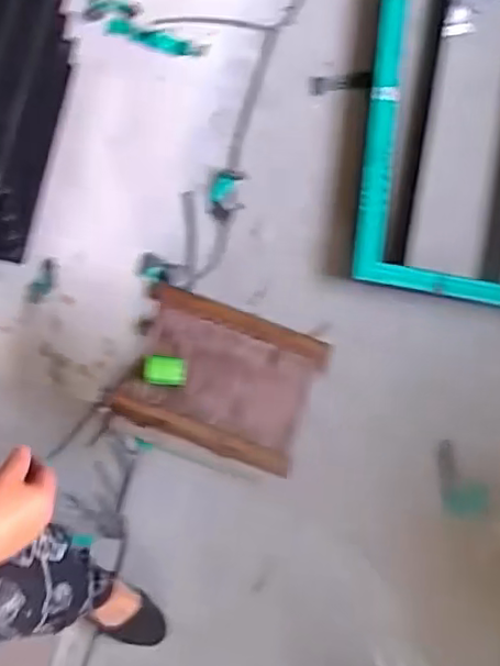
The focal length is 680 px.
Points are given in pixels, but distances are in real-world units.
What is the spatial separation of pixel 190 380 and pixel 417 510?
0.605 metres

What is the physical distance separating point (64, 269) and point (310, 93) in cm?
71.0

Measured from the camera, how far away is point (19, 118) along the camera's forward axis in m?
1.137

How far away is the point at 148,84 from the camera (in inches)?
60.40

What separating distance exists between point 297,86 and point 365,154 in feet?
0.891

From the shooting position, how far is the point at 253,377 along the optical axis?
3.815 ft

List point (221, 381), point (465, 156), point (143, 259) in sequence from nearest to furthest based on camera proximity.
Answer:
point (221, 381)
point (143, 259)
point (465, 156)

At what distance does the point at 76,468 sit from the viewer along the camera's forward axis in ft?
4.335

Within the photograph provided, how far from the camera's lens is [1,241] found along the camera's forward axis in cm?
124.1

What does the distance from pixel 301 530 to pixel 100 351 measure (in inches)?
21.55

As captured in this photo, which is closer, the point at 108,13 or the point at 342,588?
the point at 342,588

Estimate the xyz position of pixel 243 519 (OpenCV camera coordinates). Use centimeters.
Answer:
(-2.0, 38.3, 142.3)

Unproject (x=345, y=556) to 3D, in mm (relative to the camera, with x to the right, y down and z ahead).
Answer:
(184, 447, 1408)

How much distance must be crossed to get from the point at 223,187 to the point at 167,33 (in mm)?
412

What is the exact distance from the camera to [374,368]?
149.5cm

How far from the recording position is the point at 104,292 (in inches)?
55.17

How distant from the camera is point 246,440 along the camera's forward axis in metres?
1.137

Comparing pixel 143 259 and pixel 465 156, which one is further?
pixel 465 156

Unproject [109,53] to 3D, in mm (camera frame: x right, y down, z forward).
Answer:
(-324, -639, 1511)

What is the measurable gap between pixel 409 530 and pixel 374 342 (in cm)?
39.0

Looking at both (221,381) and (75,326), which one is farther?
(75,326)

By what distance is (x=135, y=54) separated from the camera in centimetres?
153.8

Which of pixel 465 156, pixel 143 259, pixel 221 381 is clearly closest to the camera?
pixel 221 381
